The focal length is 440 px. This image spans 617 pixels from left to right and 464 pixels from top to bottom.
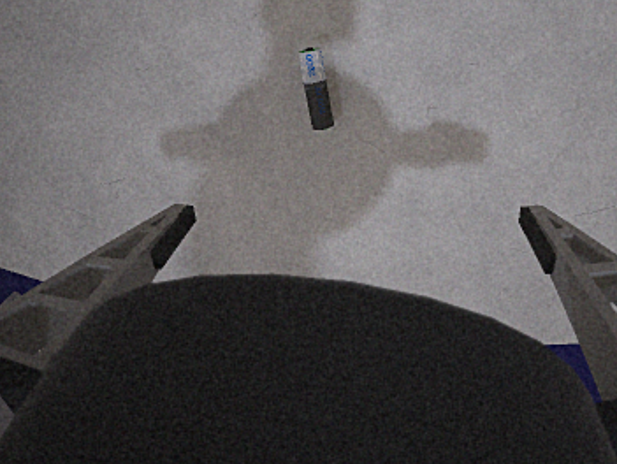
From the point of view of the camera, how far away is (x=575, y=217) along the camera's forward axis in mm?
274

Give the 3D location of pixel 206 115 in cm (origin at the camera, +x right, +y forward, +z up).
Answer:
(-7.4, 29.9, 8.0)

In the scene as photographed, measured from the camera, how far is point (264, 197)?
0.323 m

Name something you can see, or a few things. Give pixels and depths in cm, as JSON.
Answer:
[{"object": "battery", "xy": [315, 88], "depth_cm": 25.6}]

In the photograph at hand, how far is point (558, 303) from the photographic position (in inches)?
12.44

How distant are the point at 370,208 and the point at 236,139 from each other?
106 millimetres

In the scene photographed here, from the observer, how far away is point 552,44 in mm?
218

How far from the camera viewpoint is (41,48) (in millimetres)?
305

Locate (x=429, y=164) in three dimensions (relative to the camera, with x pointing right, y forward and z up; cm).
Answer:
(7.9, 27.9, 4.4)

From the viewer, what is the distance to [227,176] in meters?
0.321

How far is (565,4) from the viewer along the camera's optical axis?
0.665 feet

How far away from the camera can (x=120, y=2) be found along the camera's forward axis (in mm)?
270
